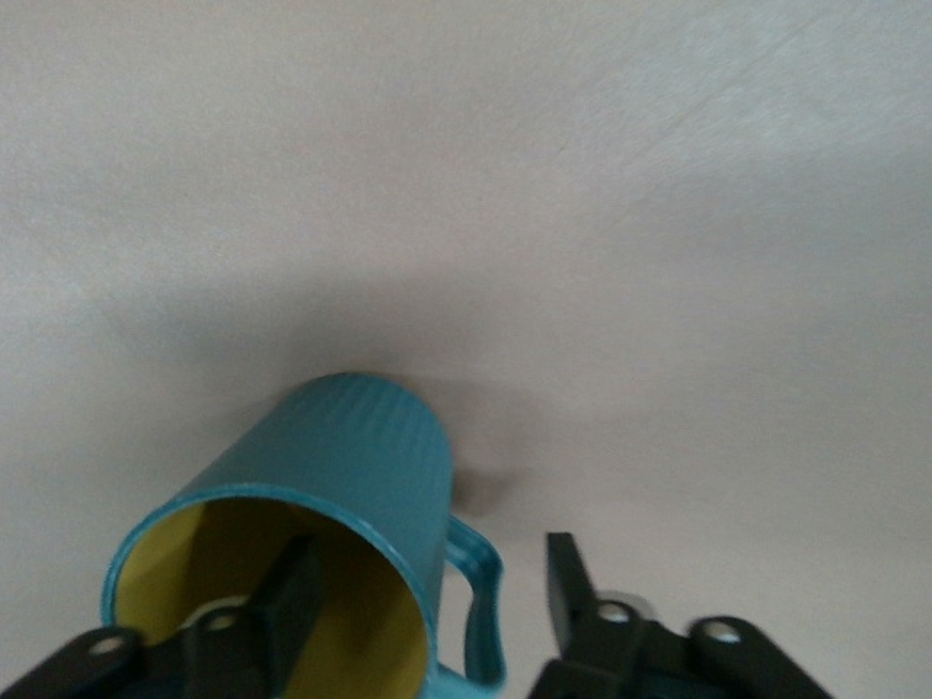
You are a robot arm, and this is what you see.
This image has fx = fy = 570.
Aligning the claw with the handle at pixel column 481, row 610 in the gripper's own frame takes 15 millimeters to the right and 33 millimeters down.
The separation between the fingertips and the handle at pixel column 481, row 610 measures 44 millimeters.
